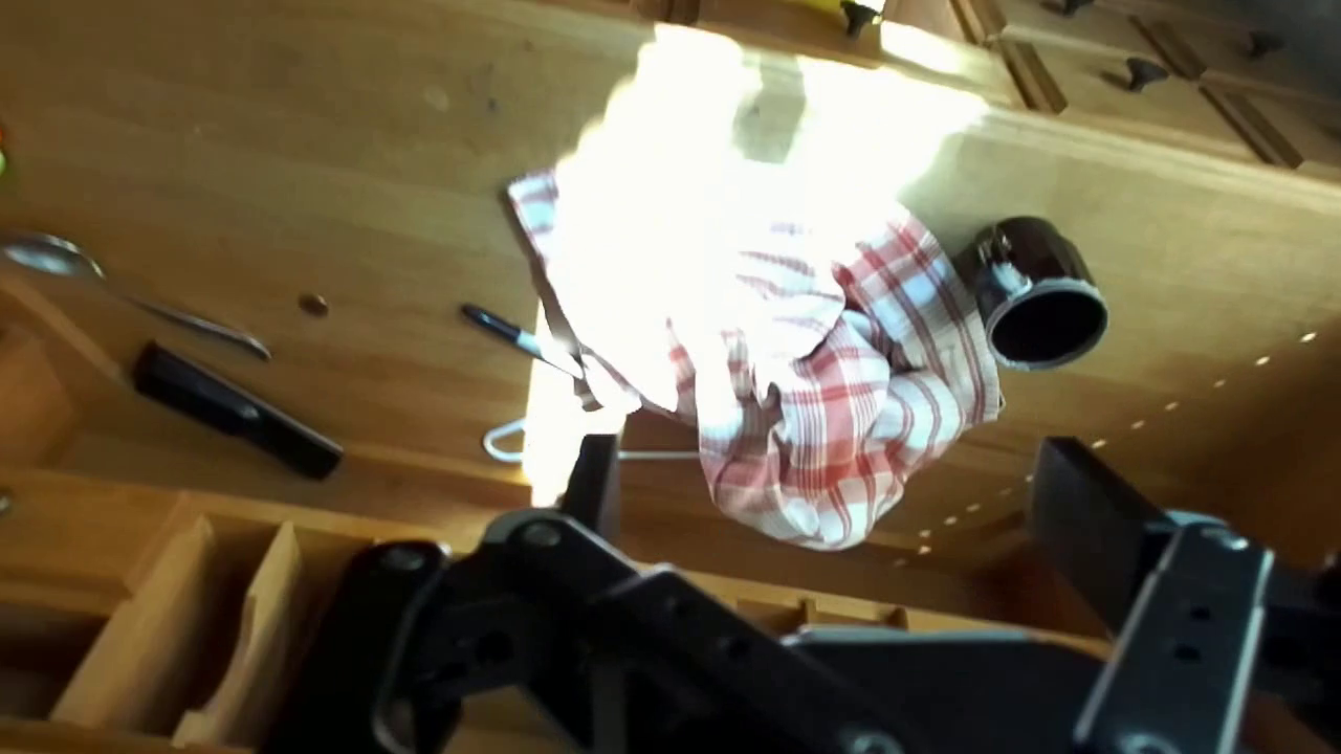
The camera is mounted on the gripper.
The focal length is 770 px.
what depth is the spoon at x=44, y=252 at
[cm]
61.6 centimeters
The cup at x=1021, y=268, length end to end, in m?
0.104 meters
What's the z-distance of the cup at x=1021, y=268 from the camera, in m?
0.473 meters
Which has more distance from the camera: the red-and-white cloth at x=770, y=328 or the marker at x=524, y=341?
The marker
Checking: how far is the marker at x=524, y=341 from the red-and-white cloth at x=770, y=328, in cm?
22.1 centimeters
